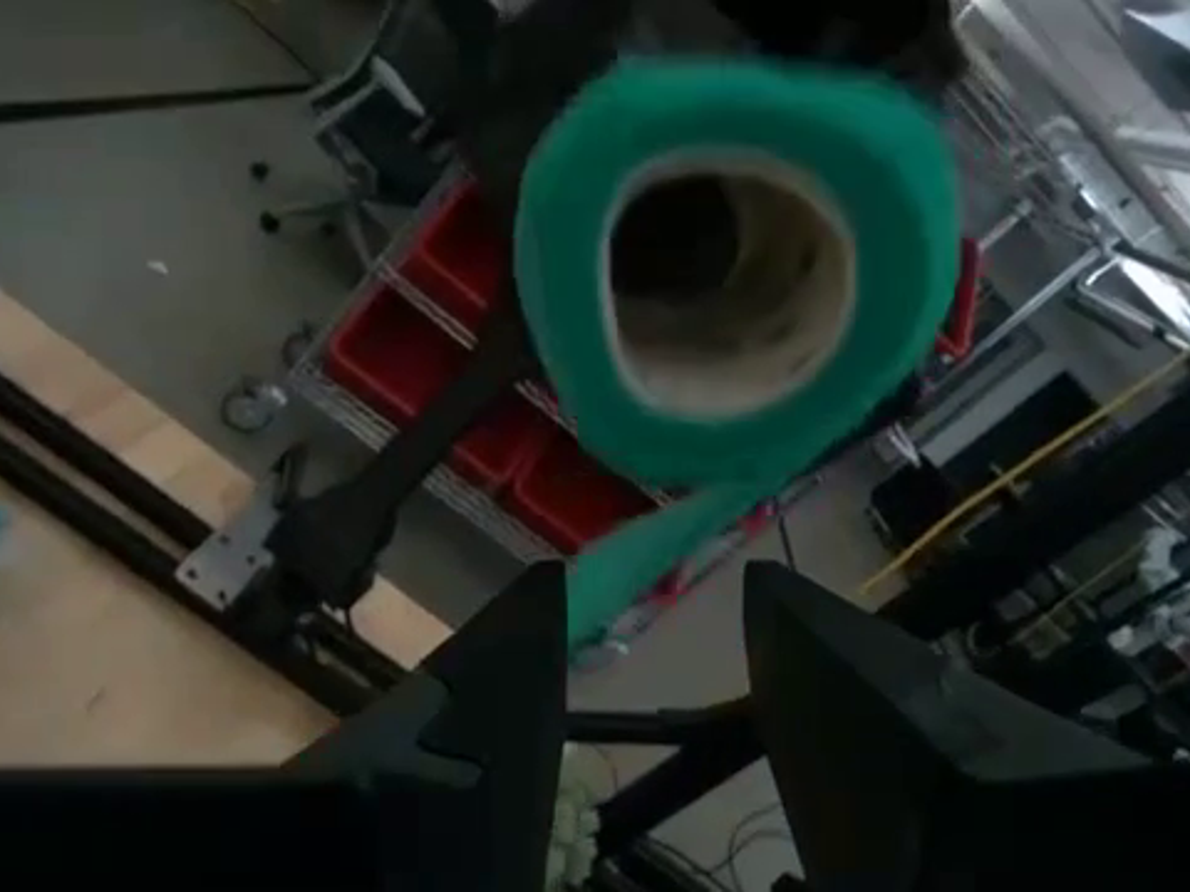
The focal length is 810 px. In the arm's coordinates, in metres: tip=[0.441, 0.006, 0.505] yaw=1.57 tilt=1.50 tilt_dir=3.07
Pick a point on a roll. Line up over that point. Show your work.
Roll: at (717, 375)
Going straight down, the gripper lands at: (656, 593)
Gap right in the image ≈ -0.013 m, ignoring height (the point only appears right of the landing spot because of the viewpoint)
Gap up in the image ≈ 0.011 m
Image right, in the arm's axes = (cos(yaw), sin(yaw)) = (cos(1.57), sin(1.57)) = (0.001, 1.000)
Image up, in the arm's axes = (-sin(yaw), cos(yaw)) = (-1.000, 0.001)
Move = gap right × image right + gap up × image up = -0.013 × (0.001, 1.000) + 0.011 × (-1.000, 0.001) = (-0.011, -0.013) m
Goal = tip + move = (0.441, 0.006) + (-0.011, -0.013) = (0.430, -0.007) m
Length of the move = √((-0.011)² + (-0.013)²) = 0.017 m
Already lined up (within 0.02 m)? 0.017 < 0.02, so yes
